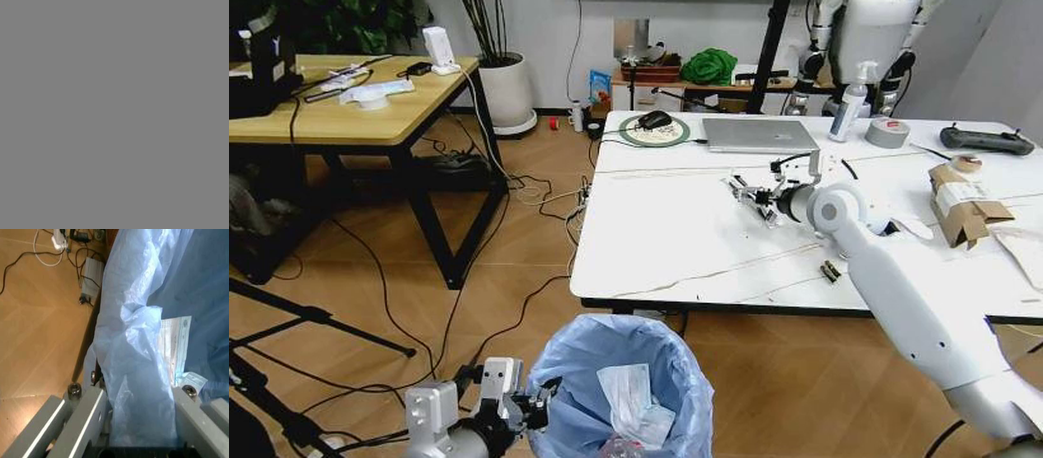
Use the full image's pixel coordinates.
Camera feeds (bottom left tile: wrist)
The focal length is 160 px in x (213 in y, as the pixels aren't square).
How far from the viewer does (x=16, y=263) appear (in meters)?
0.939

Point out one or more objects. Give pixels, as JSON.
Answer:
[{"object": "crinkly light-blue bag", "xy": [138, 387]}]

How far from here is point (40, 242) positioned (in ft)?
3.457

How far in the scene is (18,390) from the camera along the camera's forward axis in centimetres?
71.9

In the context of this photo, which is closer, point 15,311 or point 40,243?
point 15,311

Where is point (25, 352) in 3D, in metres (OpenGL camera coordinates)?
(-0.464, -0.036, -0.786)

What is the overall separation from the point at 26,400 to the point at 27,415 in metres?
0.055

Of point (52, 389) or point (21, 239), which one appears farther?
point (21, 239)

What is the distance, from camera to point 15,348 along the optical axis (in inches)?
30.48

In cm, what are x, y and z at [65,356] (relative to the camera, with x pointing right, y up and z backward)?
(-27.0, -5.5, -85.3)

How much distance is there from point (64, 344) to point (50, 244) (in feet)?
1.964

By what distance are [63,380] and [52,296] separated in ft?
1.343

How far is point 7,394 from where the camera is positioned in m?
0.697

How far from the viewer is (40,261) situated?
100.2cm

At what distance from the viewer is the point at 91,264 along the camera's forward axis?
108.2 centimetres

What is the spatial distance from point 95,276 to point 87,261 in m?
0.109

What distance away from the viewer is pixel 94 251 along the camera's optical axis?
3.912 feet

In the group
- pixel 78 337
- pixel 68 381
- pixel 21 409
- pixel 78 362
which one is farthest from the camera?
pixel 78 337
